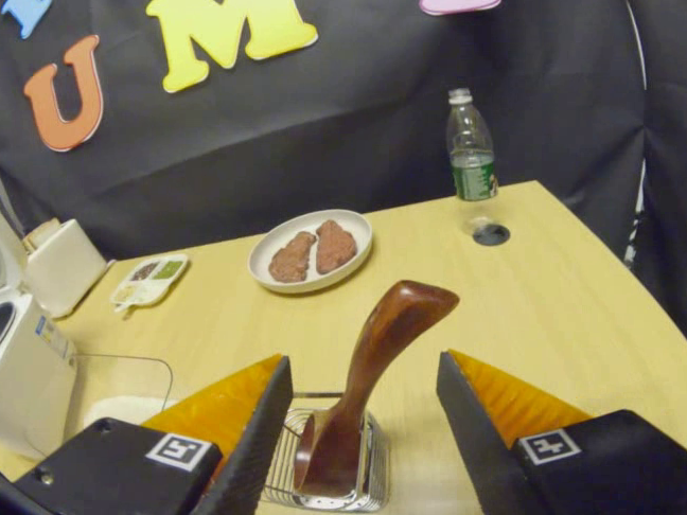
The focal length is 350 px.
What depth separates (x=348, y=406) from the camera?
171 mm

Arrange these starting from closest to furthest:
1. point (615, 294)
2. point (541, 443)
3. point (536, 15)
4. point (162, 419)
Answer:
point (541, 443), point (162, 419), point (615, 294), point (536, 15)

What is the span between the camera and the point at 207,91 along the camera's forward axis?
590 millimetres

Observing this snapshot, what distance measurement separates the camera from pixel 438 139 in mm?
620

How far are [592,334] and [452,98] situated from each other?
1.160 ft

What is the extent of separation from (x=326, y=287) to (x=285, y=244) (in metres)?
0.16

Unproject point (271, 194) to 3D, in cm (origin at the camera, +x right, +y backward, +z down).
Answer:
(-15.4, -70.5, -15.1)

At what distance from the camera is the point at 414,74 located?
21.54 inches

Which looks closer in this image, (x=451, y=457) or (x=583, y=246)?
(x=451, y=457)

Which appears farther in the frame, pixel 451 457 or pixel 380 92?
pixel 380 92

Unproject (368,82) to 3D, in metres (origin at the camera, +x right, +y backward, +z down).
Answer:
(0.044, -0.564, -0.376)

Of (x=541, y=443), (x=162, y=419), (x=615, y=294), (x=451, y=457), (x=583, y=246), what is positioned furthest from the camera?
(x=583, y=246)

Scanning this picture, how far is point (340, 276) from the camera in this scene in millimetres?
453

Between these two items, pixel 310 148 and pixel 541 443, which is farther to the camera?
pixel 310 148

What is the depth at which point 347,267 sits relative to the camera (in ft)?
1.49

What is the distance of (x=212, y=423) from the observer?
0.10m

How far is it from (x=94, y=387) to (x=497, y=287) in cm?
57.6

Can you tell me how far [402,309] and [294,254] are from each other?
0.41m

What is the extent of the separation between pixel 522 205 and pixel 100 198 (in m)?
0.96

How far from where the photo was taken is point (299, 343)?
376mm

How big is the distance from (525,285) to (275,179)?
536 mm

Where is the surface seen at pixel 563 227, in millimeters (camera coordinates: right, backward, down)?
(309, -405, -42)

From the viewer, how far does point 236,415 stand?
0.10m
